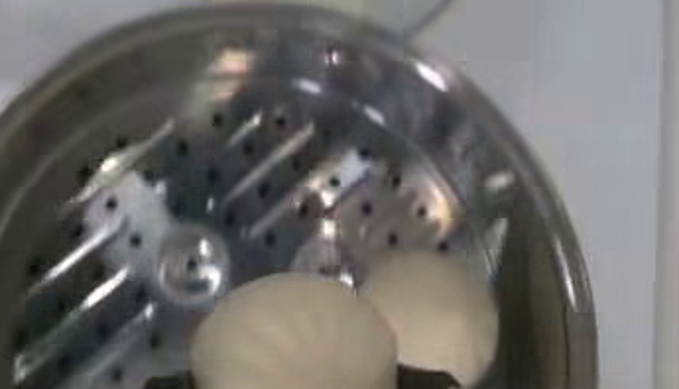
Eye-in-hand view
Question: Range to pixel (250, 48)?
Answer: approximately 33.0 centimetres

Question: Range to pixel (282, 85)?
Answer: approximately 36.3 centimetres

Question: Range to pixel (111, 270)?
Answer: approximately 33.1 centimetres

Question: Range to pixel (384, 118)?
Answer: approximately 36.5 centimetres

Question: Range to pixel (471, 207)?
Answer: approximately 36.2 centimetres

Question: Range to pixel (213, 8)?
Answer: approximately 30.5 centimetres

